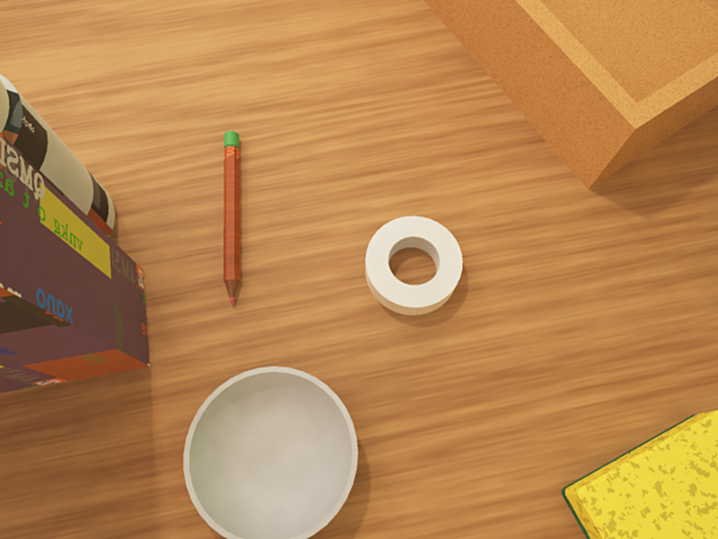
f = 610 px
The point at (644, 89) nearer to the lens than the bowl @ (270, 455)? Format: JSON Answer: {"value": false}
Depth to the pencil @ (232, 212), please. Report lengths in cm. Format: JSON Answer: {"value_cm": 39.6}
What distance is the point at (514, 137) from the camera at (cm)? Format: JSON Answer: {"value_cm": 42.4}
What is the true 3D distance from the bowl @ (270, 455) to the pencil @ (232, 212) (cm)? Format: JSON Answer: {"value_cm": 15.4}
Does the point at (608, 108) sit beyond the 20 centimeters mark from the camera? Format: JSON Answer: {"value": true}
